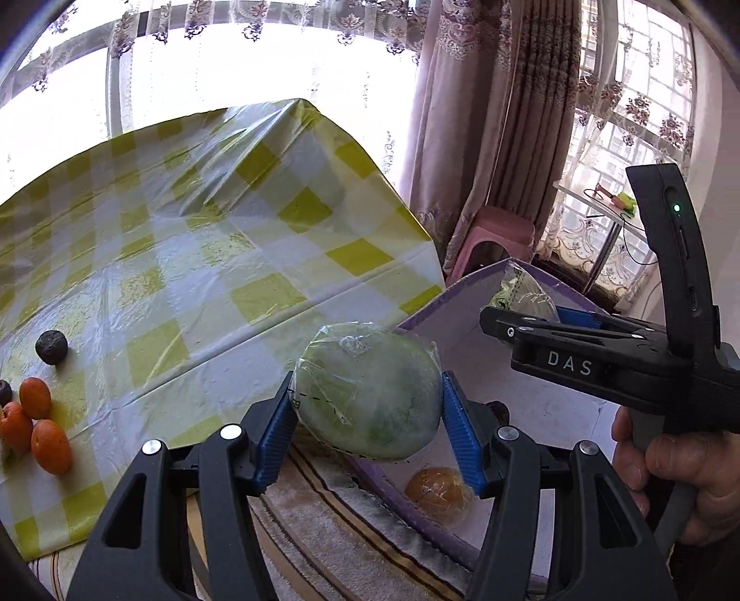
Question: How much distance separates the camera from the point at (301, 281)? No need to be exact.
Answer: 27 centimetres

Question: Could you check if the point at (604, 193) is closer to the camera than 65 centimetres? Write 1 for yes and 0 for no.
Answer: 0

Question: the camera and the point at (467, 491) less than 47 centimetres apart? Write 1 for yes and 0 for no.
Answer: 1

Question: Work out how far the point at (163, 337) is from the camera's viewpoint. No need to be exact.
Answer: 19 centimetres

